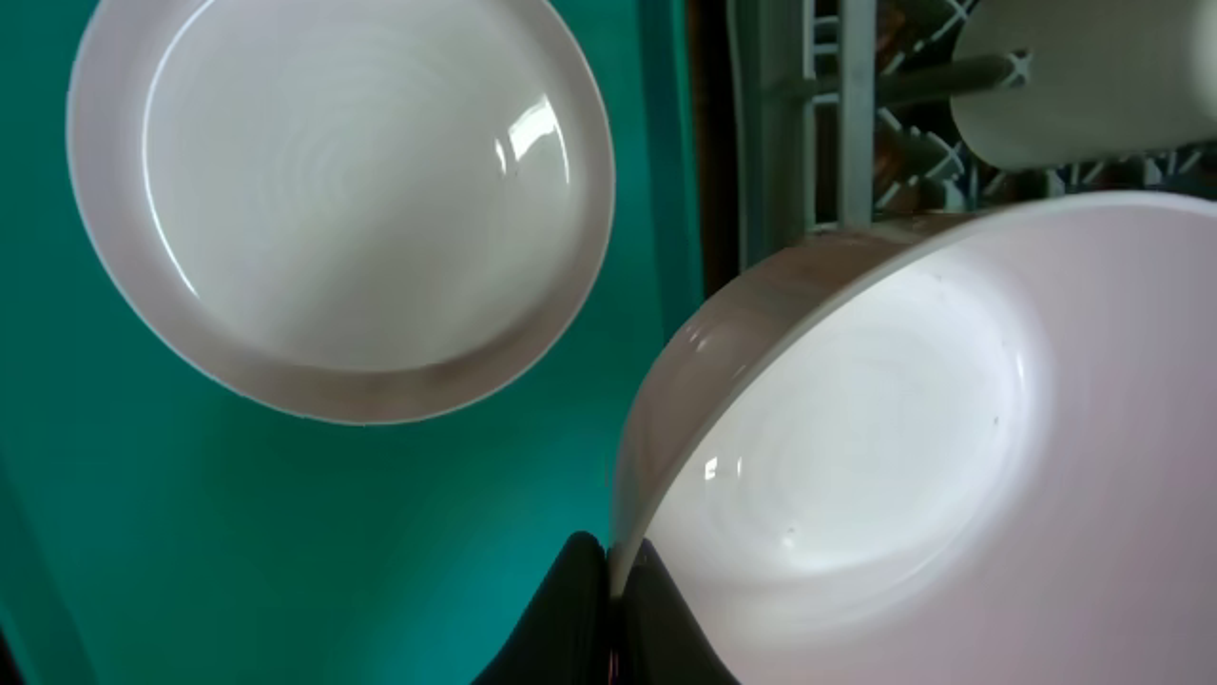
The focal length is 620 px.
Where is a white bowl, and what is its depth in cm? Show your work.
Position in the image: (339, 155)
Edges: (80, 211), (611, 211)
Size in pixels = 611 − 80 = 531 px
Real size ≈ 18.5 cm
Depth = focal length × real size ÷ size in pixels = 620 × 18.5 ÷ 531 = 21.6 cm
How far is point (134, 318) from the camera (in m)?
0.24
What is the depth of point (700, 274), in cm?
26.3
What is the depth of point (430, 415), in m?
0.25
